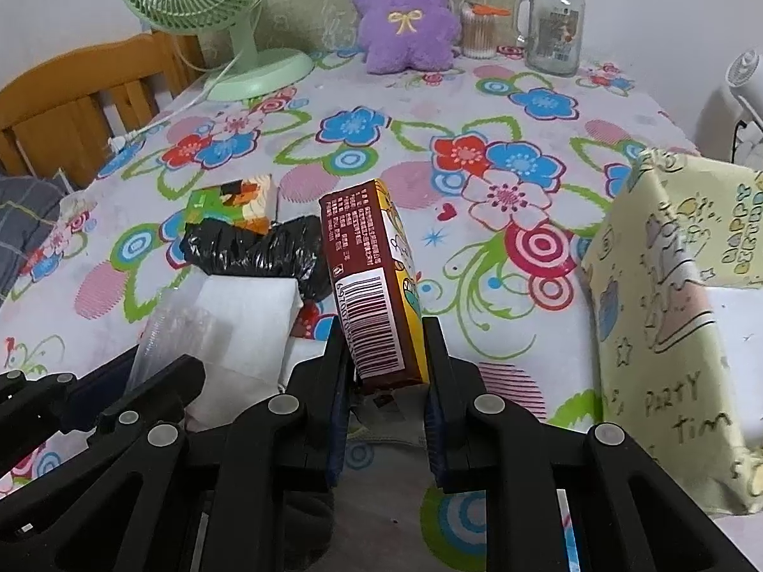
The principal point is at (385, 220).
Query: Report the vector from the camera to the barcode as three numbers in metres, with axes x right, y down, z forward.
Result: -0.005, 0.020, 0.100
